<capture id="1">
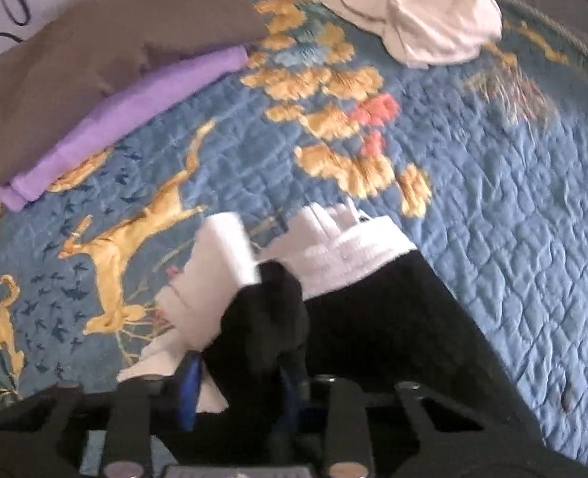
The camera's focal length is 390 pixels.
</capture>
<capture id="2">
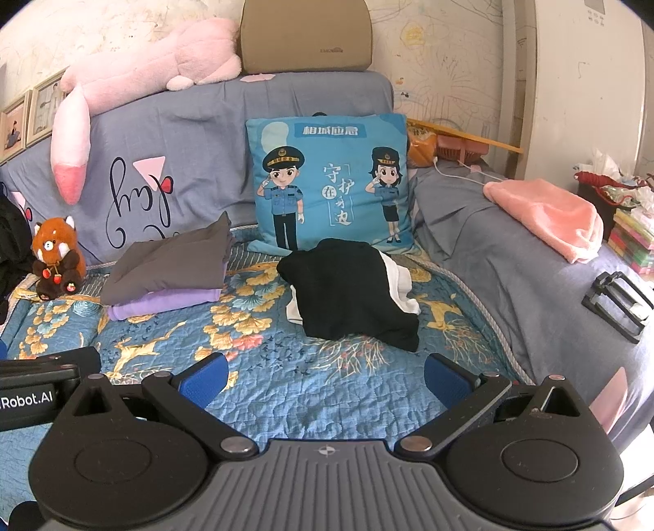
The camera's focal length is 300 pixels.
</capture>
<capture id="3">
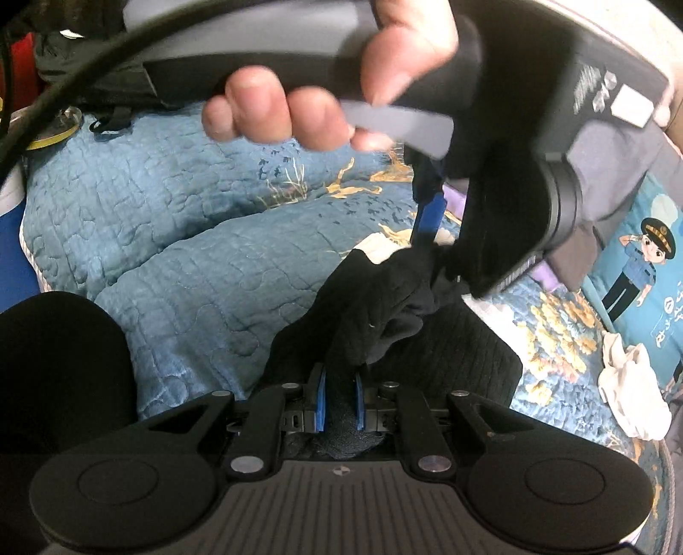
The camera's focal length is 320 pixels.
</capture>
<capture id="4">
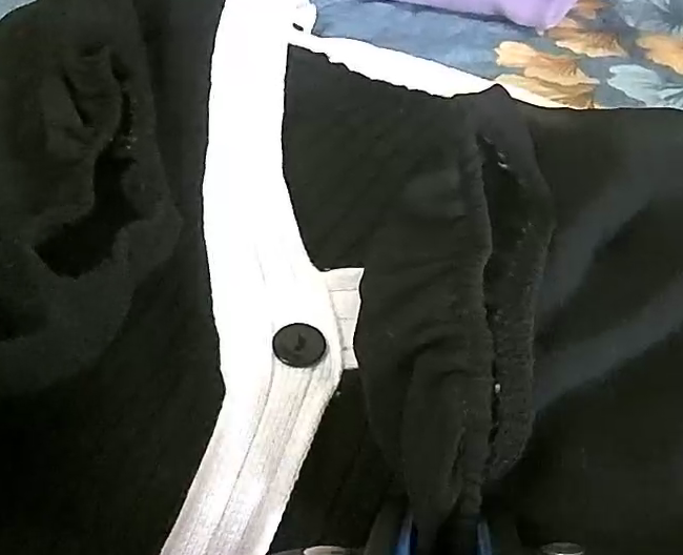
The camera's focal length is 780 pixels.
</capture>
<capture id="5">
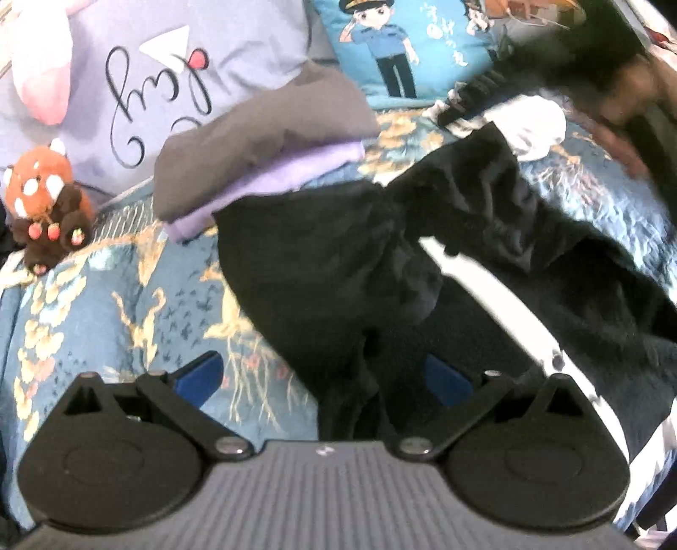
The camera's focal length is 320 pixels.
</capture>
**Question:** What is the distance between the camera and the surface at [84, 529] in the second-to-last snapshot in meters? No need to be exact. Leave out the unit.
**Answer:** 0.14

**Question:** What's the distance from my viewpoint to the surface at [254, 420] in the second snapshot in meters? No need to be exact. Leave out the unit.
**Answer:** 0.38

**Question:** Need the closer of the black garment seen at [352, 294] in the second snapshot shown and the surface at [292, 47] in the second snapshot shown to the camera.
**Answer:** black garment seen at [352, 294] in the second snapshot shown

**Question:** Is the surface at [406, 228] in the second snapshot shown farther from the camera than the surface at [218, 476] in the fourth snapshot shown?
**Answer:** Yep.

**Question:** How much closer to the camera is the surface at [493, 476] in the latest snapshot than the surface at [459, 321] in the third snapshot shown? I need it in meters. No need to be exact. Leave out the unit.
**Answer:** 0.16

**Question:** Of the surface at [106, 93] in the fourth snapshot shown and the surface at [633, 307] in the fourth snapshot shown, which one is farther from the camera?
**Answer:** surface at [106, 93] in the fourth snapshot shown

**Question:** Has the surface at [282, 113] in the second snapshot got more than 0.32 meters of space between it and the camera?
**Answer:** Yep.

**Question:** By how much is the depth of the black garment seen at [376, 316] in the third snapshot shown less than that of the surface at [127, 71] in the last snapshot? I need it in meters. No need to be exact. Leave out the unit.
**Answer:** 0.30

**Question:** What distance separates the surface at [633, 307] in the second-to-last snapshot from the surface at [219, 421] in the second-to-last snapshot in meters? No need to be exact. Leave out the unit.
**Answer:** 0.09

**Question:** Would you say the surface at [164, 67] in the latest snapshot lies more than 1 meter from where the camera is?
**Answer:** Nope.

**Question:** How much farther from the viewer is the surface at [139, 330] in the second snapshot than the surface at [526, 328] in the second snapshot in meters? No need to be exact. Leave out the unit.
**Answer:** 0.11

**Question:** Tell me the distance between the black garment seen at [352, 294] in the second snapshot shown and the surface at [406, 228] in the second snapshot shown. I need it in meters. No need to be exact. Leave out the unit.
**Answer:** 0.35

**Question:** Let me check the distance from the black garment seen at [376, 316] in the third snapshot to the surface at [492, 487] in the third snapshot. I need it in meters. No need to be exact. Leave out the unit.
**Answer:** 0.10

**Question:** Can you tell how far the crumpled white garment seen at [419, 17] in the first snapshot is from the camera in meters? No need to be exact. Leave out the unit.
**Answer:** 0.31

